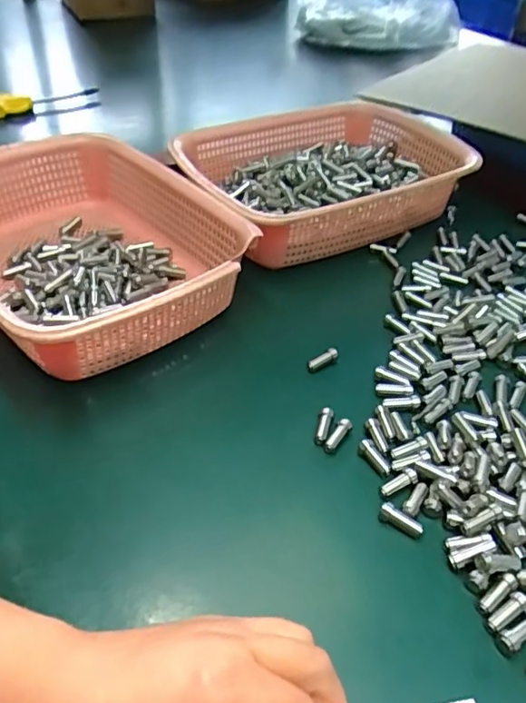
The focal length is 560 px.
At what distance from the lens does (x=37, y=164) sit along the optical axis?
564mm

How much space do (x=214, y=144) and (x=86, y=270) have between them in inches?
8.95

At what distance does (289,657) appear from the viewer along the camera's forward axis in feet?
0.789

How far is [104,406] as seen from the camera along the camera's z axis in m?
0.411

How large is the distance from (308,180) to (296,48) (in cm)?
66.1

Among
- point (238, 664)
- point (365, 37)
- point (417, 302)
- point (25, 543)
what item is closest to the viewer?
point (238, 664)

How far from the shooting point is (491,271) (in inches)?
21.11

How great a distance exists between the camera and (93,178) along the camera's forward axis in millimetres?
594

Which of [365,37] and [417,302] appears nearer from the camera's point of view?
[417,302]

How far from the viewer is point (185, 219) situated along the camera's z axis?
541mm

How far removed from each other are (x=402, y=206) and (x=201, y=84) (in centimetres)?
67.7

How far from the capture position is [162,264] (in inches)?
20.30

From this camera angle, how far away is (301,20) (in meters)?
1.031

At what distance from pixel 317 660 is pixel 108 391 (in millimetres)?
253

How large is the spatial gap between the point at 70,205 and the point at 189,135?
0.148 m

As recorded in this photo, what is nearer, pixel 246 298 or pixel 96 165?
pixel 246 298

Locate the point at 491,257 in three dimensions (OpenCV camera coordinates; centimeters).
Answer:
(22.5, -9.2, 55.0)

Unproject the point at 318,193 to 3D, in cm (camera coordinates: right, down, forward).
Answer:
(5.6, -15.8, 56.1)

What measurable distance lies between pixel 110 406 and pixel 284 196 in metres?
0.276

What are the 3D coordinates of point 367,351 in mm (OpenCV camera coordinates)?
(84, 0, 448)

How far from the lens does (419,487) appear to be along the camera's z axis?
355mm

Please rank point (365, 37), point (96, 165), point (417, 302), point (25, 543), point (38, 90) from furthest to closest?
point (38, 90) → point (365, 37) → point (96, 165) → point (417, 302) → point (25, 543)

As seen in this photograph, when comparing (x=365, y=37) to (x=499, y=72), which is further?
(x=365, y=37)
